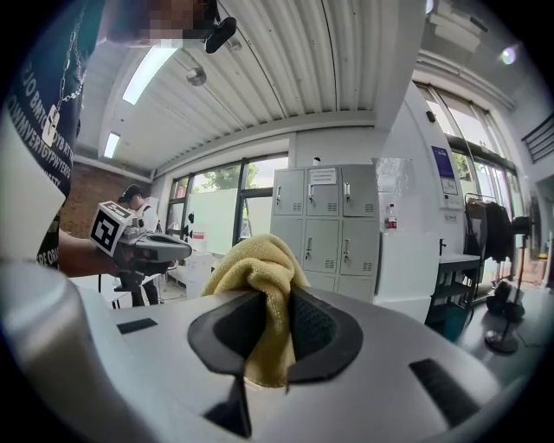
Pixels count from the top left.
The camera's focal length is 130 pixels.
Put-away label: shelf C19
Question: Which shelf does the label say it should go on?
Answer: Shelf C19

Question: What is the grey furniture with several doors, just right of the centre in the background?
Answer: A set of lockers

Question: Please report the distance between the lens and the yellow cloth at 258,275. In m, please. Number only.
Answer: 0.09

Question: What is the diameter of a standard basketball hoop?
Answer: 18 inches (about 46 cm)

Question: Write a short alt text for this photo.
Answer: A gripper holds a soft cloth in a bright room with lockers and large windows.

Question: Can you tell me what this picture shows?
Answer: A wide-angle view from a gripper pinching a yellow cloth, with a person close by on the left, another person further back, and grey lockers, windows and a clothes rack in the room.

